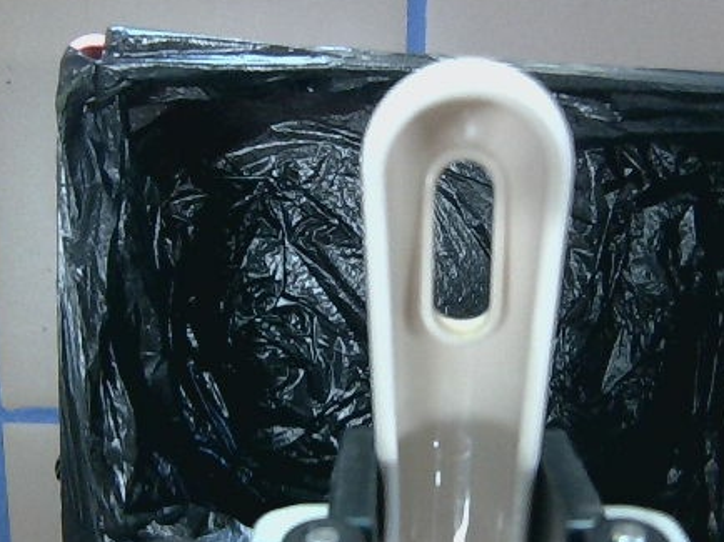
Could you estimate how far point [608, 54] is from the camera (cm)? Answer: around 38.3 centimeters
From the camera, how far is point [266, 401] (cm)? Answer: around 39.2 centimeters
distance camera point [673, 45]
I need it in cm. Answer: around 37.4 centimeters
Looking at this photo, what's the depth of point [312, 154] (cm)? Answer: around 37.6 centimeters
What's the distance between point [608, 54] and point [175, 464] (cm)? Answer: around 29.4 centimeters
